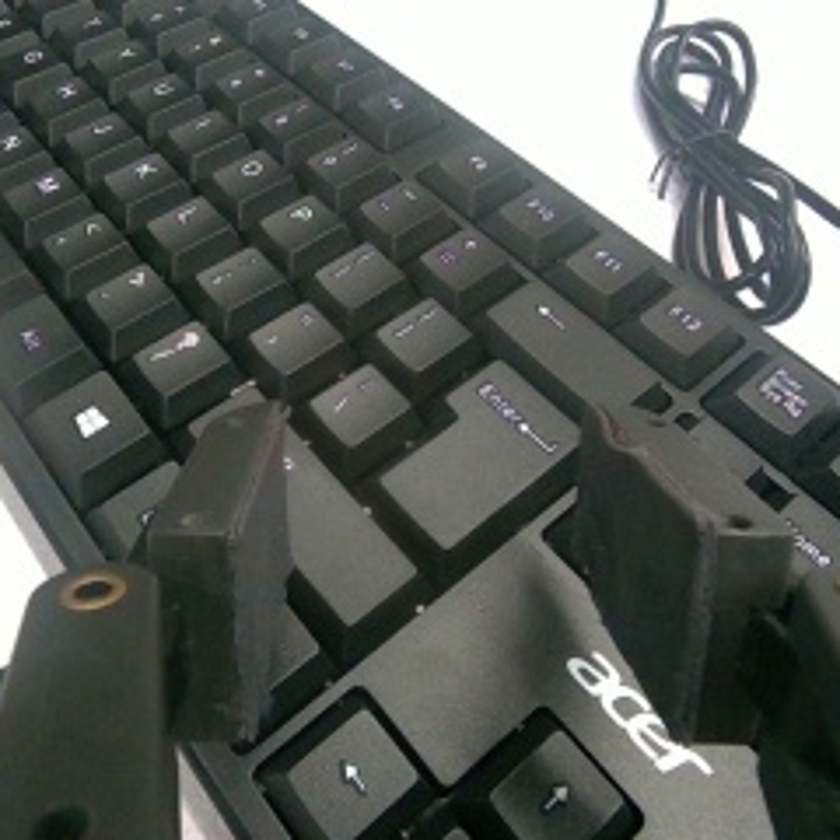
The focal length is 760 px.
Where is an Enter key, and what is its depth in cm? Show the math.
Position in the image: (484, 477)
Opposite edges: (439, 437), (523, 521)
Apparent size = sqrt((523 - 439)**2 + (521 - 437)**2) = 119 px
Real size ~ 2.0 cm
Depth = focal length * real size / apparent size = 760 * 2.0 / 119 = 12.8 cm
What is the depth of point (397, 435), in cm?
13.2
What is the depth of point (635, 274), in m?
0.150
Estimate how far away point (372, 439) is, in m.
0.130
